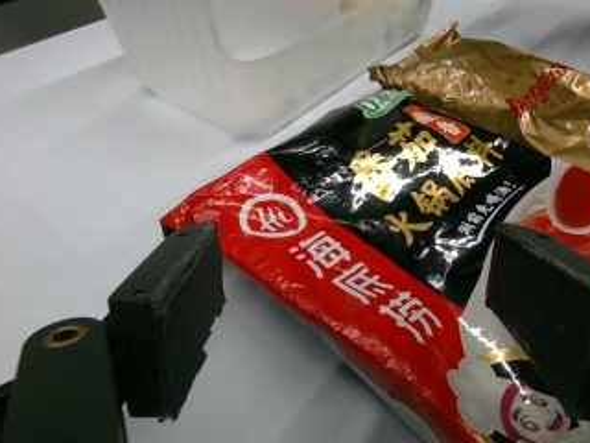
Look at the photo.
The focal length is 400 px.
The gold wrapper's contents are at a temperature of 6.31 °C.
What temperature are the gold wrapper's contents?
The gold wrapper's contents are at 6.31 °C.
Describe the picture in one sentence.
Two black gripper fingers are in front of a shiny red and black food packet with Chinese writing, with a crinkled gold wrapper and a translucent container behind it on a white surface.
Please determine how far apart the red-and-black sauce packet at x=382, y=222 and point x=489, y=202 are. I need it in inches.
1.9 in
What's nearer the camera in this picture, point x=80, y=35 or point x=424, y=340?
point x=424, y=340
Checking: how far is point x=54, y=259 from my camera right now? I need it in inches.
7.5 in
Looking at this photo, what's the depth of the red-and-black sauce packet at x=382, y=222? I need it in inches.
6.5 in
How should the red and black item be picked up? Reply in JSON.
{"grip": "gentle but firm, across opposite edges", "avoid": "hard squeezing or sharp contact that could burst it", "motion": "lift slowly and keep it supported"}
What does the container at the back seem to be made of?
Translucent plastic
